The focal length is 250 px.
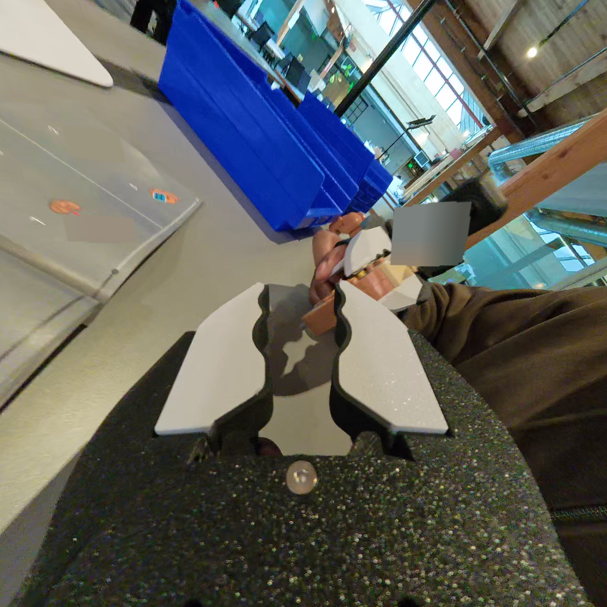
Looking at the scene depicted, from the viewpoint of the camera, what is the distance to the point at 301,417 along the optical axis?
0.677 ft

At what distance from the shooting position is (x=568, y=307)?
12.63 inches

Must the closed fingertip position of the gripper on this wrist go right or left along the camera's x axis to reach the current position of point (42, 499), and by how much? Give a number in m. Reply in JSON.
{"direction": "left", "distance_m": 0.097}

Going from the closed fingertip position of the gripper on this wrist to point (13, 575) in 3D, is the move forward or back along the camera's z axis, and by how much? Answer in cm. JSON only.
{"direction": "back", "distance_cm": 6.1}

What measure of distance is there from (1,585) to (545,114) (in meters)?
6.28

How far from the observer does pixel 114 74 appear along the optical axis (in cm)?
30.0

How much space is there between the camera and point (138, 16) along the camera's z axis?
160.5 centimetres

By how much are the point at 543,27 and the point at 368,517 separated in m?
5.60

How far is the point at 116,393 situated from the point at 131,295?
0.06m

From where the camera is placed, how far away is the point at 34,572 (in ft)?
0.14

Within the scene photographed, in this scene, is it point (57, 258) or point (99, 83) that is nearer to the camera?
point (57, 258)

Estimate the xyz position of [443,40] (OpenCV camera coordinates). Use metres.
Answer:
(2.401, -4.517, 4.371)

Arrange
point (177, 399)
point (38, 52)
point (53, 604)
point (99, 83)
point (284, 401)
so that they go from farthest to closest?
point (99, 83)
point (38, 52)
point (284, 401)
point (177, 399)
point (53, 604)

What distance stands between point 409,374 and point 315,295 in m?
0.20

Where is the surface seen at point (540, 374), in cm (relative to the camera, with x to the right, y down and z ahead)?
(26.4, 7.9, 28.4)

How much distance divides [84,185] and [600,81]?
521.8 cm

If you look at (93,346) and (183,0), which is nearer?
(93,346)

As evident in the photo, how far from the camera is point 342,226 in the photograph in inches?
20.51

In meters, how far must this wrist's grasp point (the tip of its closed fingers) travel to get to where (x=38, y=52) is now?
0.33

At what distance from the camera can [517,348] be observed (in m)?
0.32

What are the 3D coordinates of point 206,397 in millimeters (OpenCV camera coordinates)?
(-27, 26, 70)

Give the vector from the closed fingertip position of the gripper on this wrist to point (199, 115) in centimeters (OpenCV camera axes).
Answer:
(-14.0, -24.7, 20.3)

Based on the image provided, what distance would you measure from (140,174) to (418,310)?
391mm

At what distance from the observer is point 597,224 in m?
3.42

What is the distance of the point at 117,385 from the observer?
0.434ft

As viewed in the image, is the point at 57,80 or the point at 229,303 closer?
the point at 229,303

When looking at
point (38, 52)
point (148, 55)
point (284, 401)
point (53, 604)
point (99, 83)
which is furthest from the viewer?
point (148, 55)
